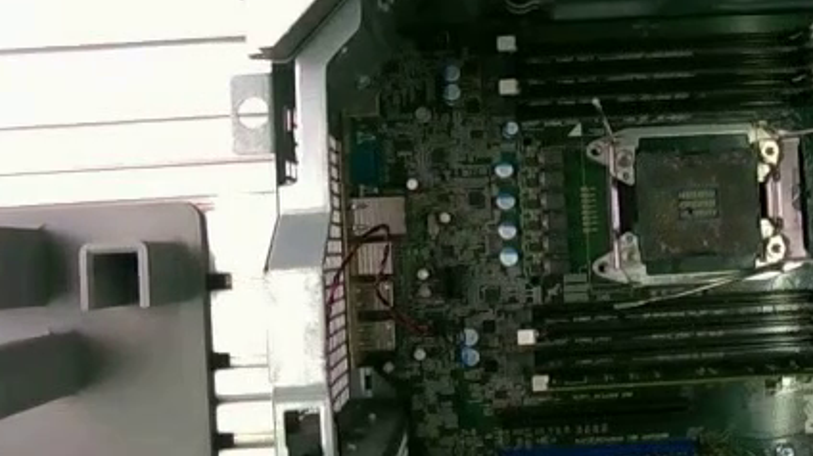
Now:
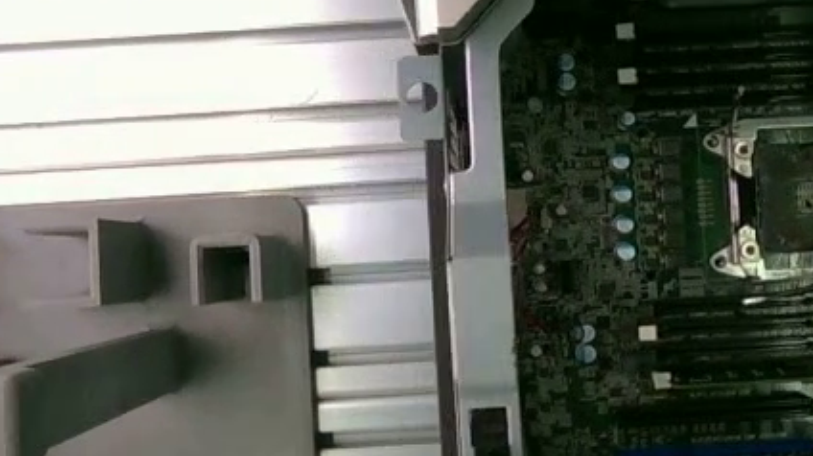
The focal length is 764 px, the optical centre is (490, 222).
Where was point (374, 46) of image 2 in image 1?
hidden
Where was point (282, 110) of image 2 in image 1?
[184, 118]
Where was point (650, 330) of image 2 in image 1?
[529, 334]
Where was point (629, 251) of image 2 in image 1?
[512, 257]
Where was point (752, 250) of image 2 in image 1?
[633, 255]
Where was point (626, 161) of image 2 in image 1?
[509, 170]
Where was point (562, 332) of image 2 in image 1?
[448, 336]
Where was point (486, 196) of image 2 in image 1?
[310, 209]
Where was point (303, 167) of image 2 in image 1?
[202, 175]
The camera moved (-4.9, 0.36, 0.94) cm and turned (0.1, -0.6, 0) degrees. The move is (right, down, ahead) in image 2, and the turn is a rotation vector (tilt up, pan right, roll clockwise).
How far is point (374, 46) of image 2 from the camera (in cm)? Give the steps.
Same point in image 1: hidden, so can't triangulate
Estimated depth ≈ 37.5 cm
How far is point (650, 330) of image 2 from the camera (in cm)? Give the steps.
Same point in image 1: (529, 334)
Lens distortion: small
Without the rotation = (529, 334) rotated by (-0.1, 0.6, 0) degrees = (537, 335)
Parallax in x = 537 - 650 = -113 px
Pixels from centre = 537 - 490 = 47 px
Depth = (focal length × move right - pixels from centre × move ahead) / parallax = (764 × (-4.9) - 47 × 0.94) / (-113) = (-3743.6 - 44.18) / (-113) = -3787.78 / (-113) = 33.5 cm
